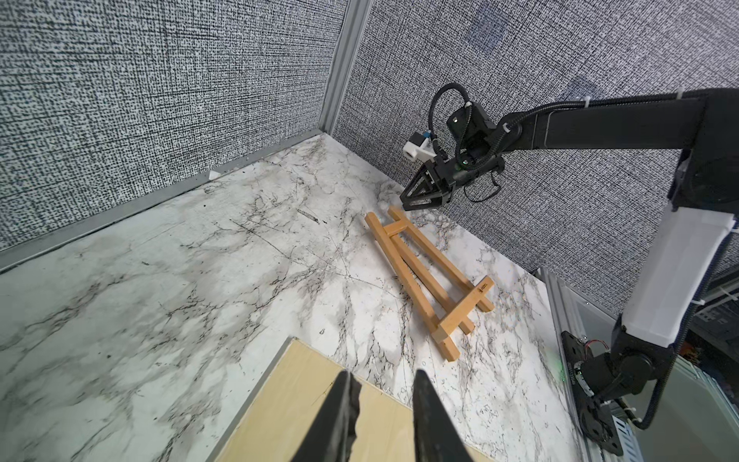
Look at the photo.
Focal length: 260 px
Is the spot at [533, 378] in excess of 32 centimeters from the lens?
yes
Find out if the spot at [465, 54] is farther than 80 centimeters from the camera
no
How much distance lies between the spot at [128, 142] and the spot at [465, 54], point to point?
It's about 60.2 centimeters.
